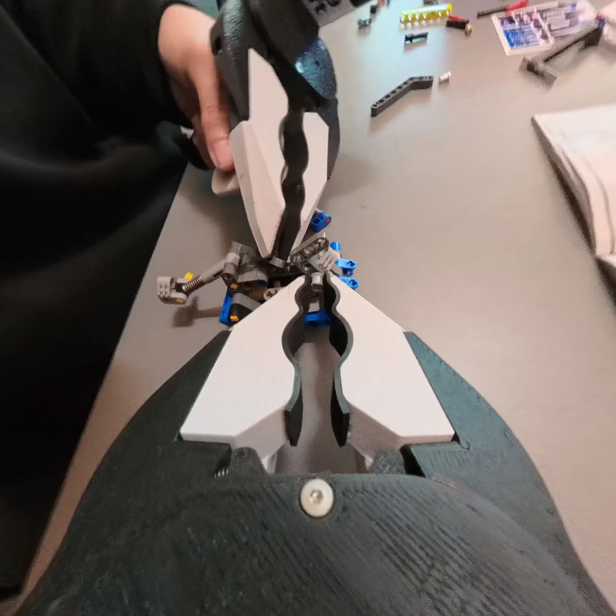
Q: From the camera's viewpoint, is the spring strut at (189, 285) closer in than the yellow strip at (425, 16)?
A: Yes
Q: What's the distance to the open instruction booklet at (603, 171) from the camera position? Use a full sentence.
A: The distance between the camera and the open instruction booklet at (603, 171) comes out to 16.6 cm.
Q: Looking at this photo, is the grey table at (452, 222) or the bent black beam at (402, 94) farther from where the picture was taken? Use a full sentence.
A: Between the grey table at (452, 222) and the bent black beam at (402, 94), the object deeper in the scene is the bent black beam.
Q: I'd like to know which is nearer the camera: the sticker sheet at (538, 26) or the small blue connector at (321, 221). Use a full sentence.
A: From the camera's viewpoint, the closer of the sticker sheet at (538, 26) and the small blue connector at (321, 221) is the small blue connector.
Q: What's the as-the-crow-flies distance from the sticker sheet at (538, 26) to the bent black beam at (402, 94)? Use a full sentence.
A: The vector from the sticker sheet at (538, 26) to the bent black beam at (402, 94) has a length of 15.8 cm.
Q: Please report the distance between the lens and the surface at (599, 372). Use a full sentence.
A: From where the picture was taken, the surface at (599, 372) is about 13.3 cm away.
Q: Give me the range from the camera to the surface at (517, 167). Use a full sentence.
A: In this image, the depth of the surface at (517, 167) is roughly 19.6 cm.
